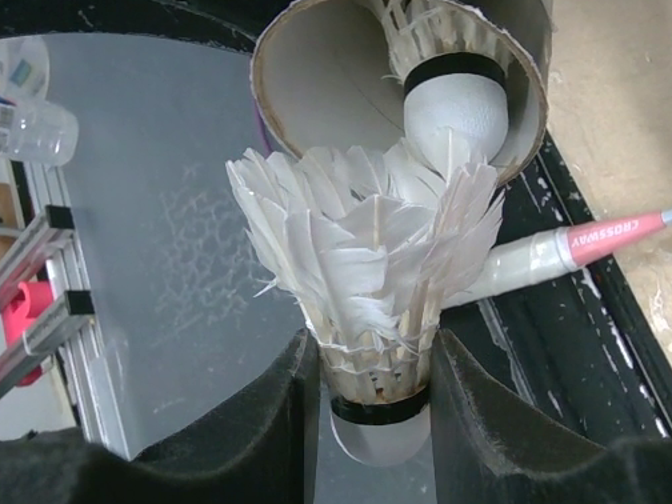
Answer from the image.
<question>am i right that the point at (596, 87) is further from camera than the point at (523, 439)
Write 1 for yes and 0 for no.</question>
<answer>1</answer>
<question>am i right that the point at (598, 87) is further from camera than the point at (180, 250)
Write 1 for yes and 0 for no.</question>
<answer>0</answer>
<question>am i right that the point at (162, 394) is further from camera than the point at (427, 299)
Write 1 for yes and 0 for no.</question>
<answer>1</answer>
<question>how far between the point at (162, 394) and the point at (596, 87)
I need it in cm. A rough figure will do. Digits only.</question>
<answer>46</answer>
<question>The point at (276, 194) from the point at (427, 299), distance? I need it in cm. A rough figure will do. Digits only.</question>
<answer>4</answer>
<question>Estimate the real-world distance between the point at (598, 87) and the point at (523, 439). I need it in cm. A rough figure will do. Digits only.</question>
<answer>29</answer>
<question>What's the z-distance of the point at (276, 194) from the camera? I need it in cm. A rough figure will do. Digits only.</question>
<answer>12</answer>
